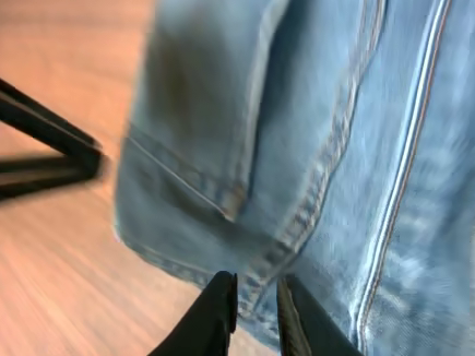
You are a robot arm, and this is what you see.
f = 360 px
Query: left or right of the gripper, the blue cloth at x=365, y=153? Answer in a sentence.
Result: To line up with the blue cloth at x=365, y=153, the gripper must shift right.
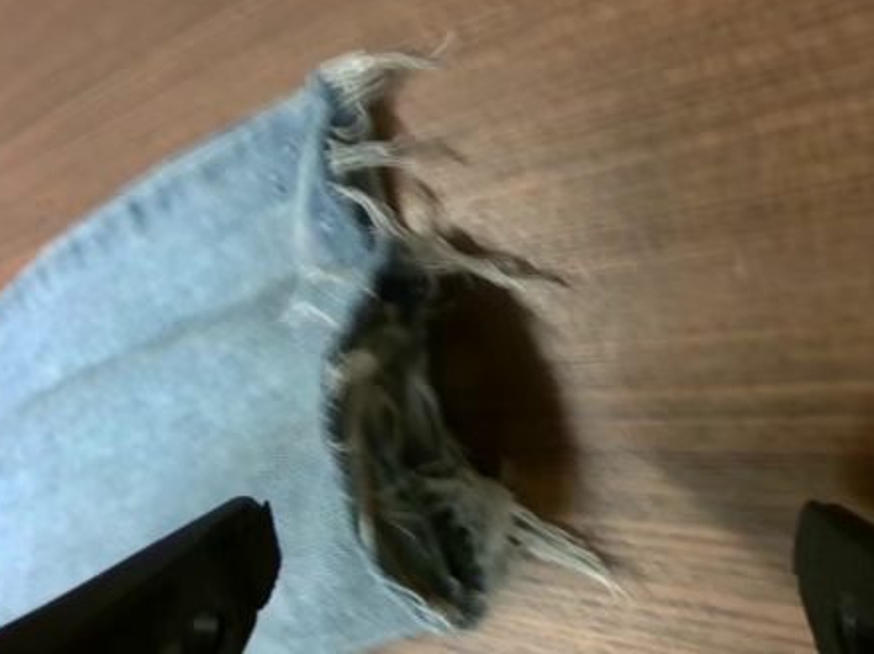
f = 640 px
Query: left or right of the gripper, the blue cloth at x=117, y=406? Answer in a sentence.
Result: To line up with the blue cloth at x=117, y=406, the gripper must shift left.
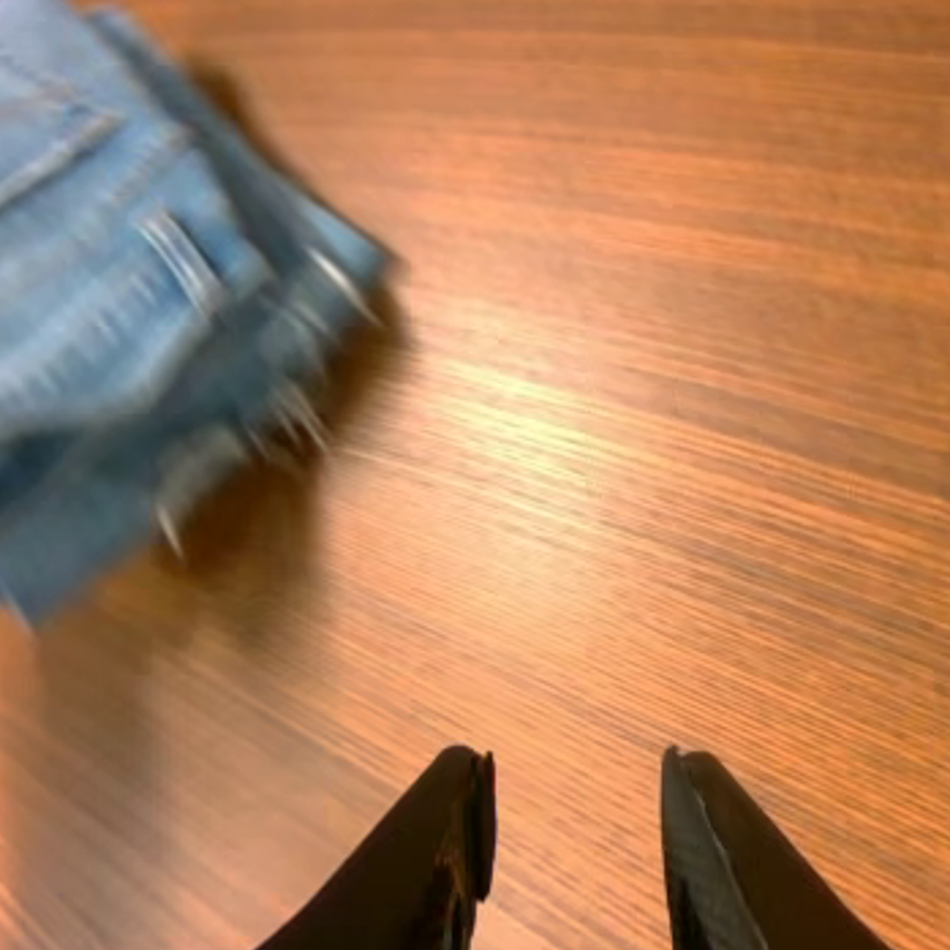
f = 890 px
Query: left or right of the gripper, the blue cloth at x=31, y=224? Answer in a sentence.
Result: To line up with the blue cloth at x=31, y=224, the gripper must shift left.
